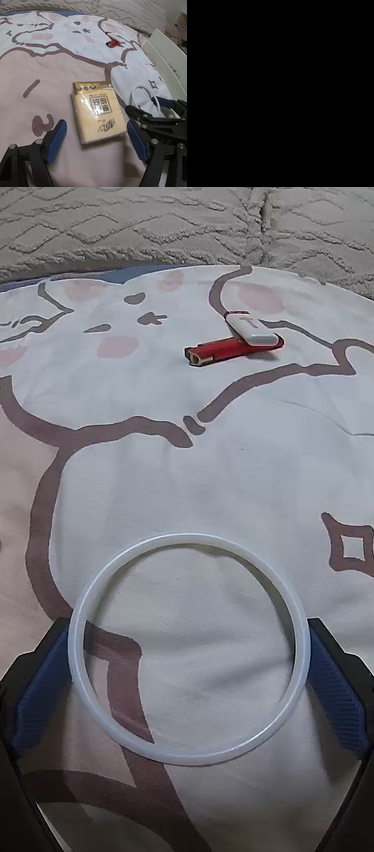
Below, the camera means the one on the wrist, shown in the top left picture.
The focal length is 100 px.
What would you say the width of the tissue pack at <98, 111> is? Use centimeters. 5.3 cm
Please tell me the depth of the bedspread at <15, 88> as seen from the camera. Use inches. 4.3 in
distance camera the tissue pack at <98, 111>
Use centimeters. 10.8 cm
